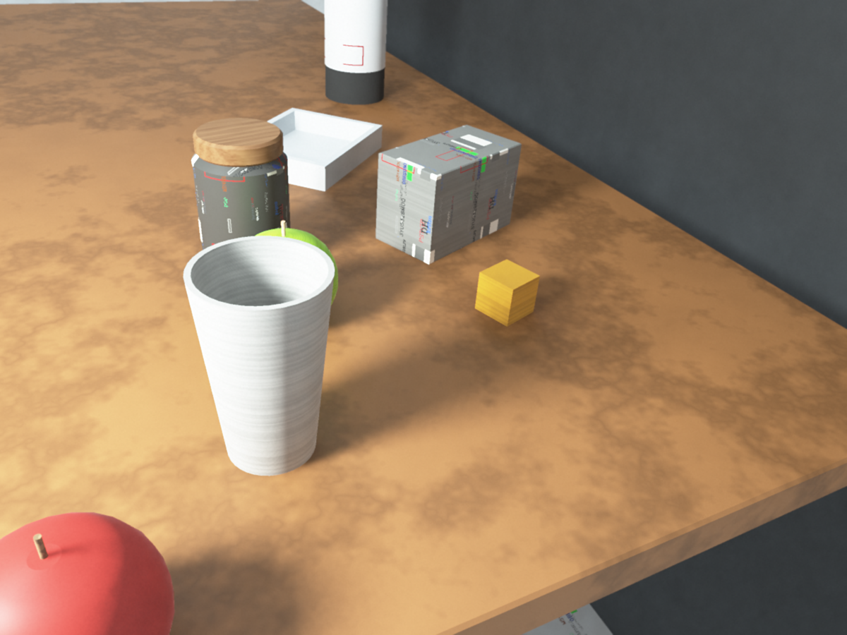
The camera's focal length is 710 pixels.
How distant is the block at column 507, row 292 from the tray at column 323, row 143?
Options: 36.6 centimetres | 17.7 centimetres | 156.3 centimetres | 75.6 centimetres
36.6 centimetres
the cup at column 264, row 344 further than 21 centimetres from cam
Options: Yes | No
Yes
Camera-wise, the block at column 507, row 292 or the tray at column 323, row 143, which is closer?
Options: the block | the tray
the block
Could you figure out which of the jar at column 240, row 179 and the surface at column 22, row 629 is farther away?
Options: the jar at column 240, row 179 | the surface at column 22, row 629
the jar at column 240, row 179
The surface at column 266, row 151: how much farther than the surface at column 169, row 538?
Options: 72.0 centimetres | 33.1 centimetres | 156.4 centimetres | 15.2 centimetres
15.2 centimetres
